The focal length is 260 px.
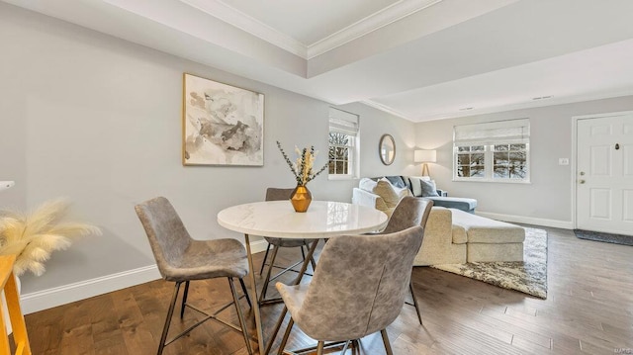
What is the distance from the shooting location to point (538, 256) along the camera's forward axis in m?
3.02

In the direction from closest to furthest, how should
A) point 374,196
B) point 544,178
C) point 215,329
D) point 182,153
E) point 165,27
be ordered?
point 215,329
point 165,27
point 182,153
point 374,196
point 544,178

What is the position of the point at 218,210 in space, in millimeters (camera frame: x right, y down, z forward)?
(-1112, 369, 2891)

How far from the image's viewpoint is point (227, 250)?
1.72 meters

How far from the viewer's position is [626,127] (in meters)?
4.11

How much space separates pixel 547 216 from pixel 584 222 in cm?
48

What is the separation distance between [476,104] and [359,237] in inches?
217

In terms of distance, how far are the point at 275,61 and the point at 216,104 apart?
0.79m

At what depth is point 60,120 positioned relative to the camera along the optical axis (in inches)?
77.3

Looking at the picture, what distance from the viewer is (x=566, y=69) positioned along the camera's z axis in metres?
3.35

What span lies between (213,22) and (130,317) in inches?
95.6

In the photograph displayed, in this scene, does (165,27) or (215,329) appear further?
(165,27)

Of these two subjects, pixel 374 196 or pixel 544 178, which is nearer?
pixel 374 196

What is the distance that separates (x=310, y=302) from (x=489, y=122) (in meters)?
6.09

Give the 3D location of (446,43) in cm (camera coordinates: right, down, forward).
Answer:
(113, -116, 221)

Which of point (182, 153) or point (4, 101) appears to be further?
point (182, 153)

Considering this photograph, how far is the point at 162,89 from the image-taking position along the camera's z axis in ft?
8.02

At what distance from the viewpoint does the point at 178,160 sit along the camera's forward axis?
256cm

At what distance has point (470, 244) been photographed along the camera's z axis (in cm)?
280

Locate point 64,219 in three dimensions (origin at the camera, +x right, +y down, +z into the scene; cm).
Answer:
(-194, 32, 197)

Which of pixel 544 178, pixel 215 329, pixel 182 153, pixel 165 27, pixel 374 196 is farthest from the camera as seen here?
pixel 544 178

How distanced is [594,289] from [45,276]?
4.50m

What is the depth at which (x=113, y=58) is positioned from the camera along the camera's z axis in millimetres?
2174
